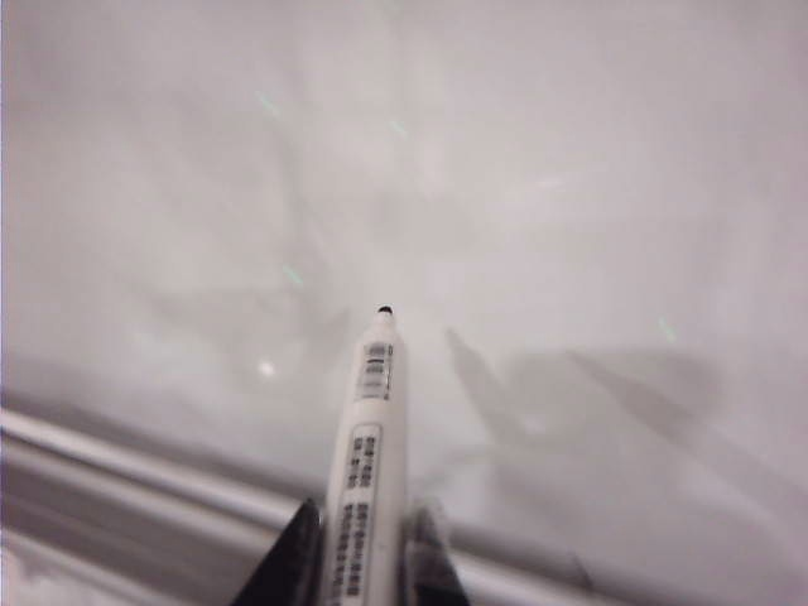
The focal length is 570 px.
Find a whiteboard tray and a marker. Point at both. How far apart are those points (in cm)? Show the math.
Whiteboard tray: at (114, 460), depth ≈ 37.8 cm
Marker: at (368, 441), depth ≈ 10.9 cm
Offset across the image ≈ 20.2 cm
Depth offset = 37.8 − 10.9 = 26.9 cm
Distance = √(offset across the image² + depth offset²) = √(20.2² + 26.9²) = 33.6 cm
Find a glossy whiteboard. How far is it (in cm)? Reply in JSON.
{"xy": [530, 164], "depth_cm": 21.2}
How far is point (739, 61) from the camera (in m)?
0.177
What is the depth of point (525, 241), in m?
0.225
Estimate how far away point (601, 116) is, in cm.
19.7
